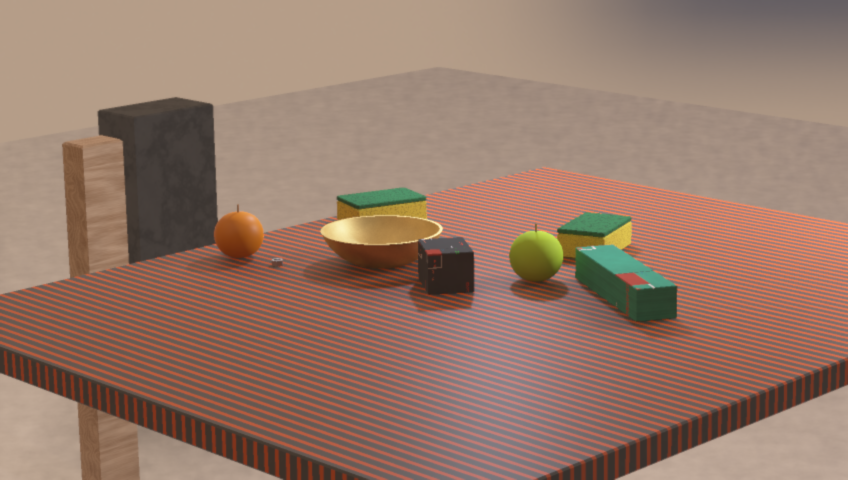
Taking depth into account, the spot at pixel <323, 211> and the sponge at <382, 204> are 3.59 m apart.
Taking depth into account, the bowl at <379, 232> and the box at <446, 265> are 0.22 m apart.
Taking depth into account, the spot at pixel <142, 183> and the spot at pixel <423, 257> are 2.78 m apart.
